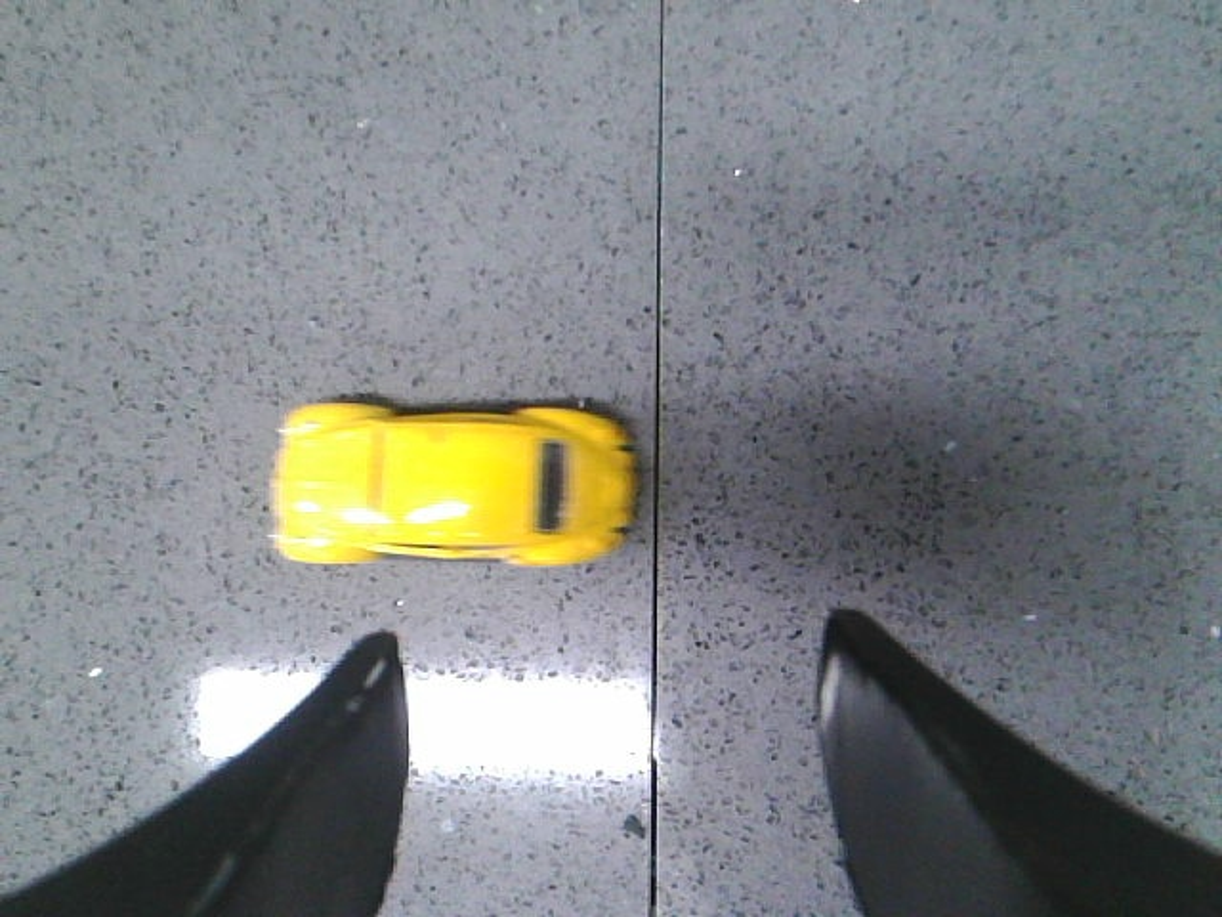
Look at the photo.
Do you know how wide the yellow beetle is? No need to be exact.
44 mm
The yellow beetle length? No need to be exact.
106 mm
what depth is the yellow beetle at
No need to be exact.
266 mm
